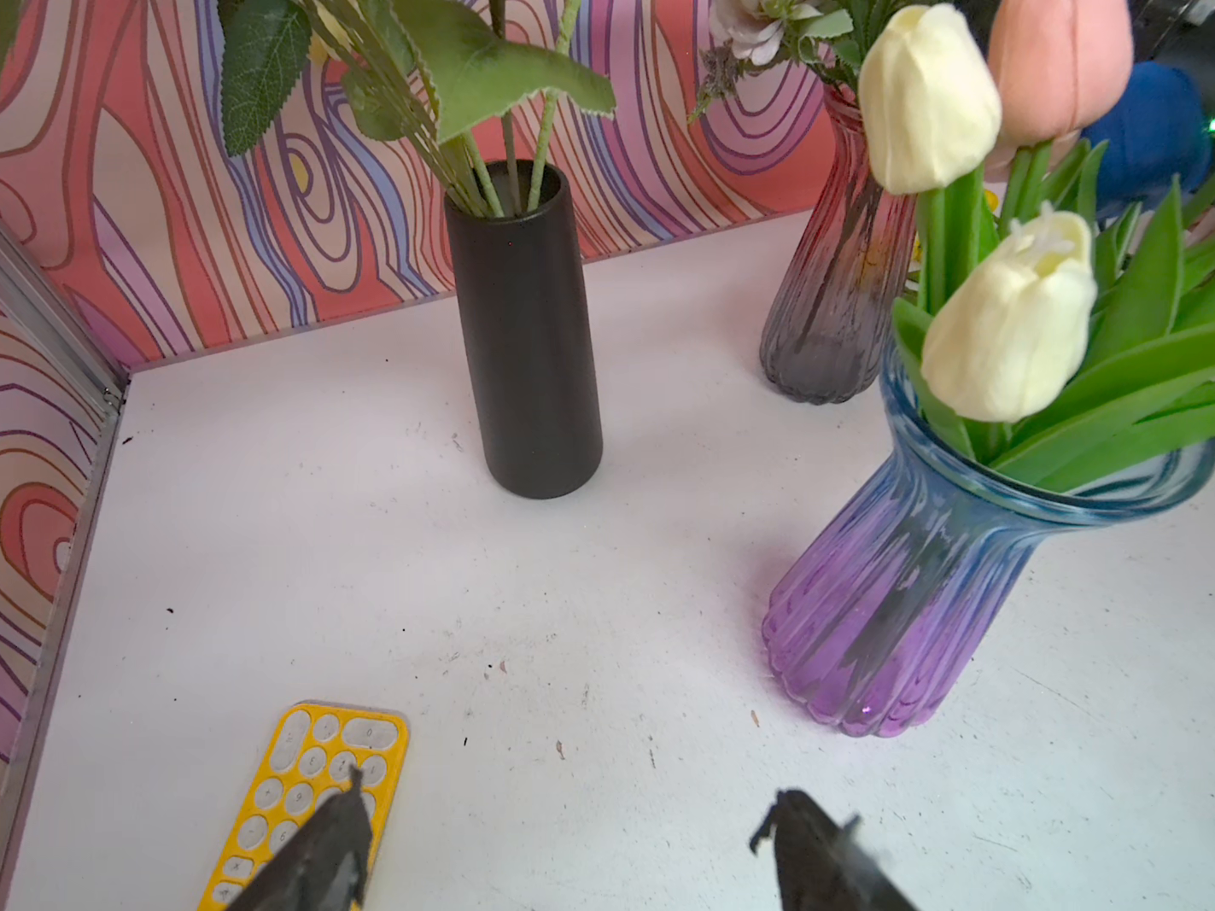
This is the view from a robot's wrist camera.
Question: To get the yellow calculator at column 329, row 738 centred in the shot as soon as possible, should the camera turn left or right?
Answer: left

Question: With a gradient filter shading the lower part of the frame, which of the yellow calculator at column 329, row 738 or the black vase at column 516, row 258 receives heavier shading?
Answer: the yellow calculator

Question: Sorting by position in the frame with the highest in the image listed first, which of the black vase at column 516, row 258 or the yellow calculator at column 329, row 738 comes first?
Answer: the black vase

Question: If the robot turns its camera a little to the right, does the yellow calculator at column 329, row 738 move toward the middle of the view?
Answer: no

